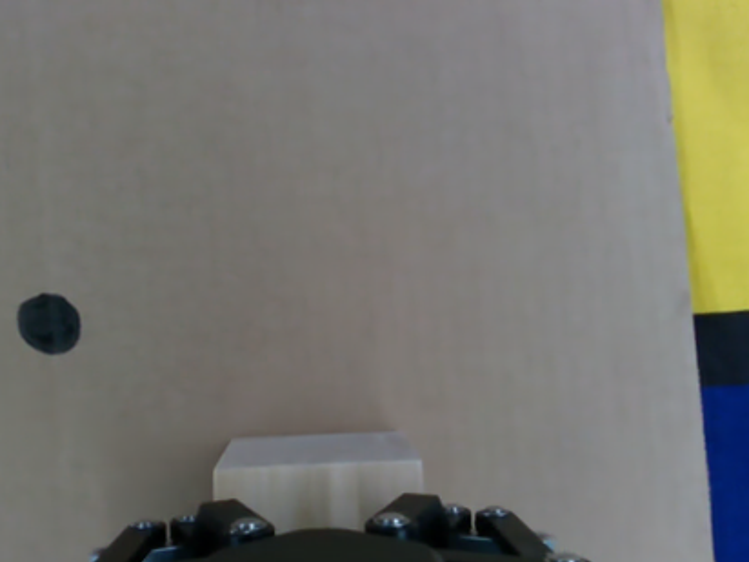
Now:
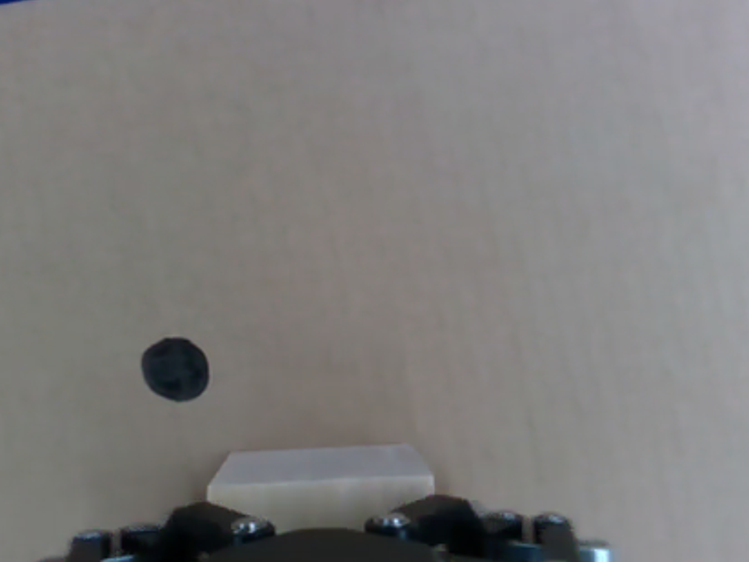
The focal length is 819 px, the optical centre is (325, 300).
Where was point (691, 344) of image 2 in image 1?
[536, 352]
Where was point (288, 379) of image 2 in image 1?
[153, 344]
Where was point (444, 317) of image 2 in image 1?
[306, 302]
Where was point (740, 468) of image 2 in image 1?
[568, 472]
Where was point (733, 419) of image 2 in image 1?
[567, 426]
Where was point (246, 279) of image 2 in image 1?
[124, 247]
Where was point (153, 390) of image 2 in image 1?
[26, 341]
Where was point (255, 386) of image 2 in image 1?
[122, 348]
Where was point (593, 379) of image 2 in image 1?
[439, 374]
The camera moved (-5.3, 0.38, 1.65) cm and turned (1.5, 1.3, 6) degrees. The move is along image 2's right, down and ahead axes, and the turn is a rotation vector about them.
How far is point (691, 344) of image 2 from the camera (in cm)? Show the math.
In image 1: (536, 352)
Lens distortion: small
Without the rotation = (536, 352) rotated by (-1.5, -1.3, -6) degrees = (522, 352)
Shift in x = 522 - 691 = -169 px
Pixels from centre = 522 - 325 = 197 px
Depth = (focal length * move right - pixels from centre * move ahead) / shift = (819 * (-5.3) - 197 * 1.65) / (-169) = (-4340.7 - 325.05) / (-169) = -4665.75 / (-169) = 27.6 cm
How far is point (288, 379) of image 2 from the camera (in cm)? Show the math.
In image 1: (153, 344)
Lens distortion: small
Without the rotation = (153, 344) rotated by (-1.5, -1.3, -6) degrees = (140, 385)
Shift in x = 140 - 288 = -148 px
Pixels from centre = 140 - 325 = -185 px
Depth = (focal length * move right - pixels from centre * move ahead) / shift = (819 * (-5.3) - (-185) * 1.65) / (-148) = (-4340.7 - (-305.25)) / (-148) = -4035.45 / (-148) = 27.3 cm
